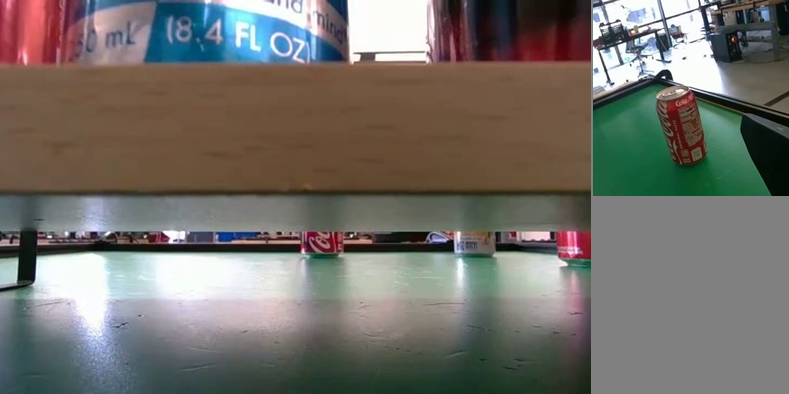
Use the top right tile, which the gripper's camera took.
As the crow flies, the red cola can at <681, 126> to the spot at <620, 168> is 0.151 m.
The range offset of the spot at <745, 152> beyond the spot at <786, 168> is 0.266 m.
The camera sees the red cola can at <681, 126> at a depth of 0.330 m.
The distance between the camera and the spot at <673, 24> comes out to 4.509 m.
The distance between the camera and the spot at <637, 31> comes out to 3.959 m.
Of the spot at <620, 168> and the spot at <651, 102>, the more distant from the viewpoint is the spot at <651, 102>.
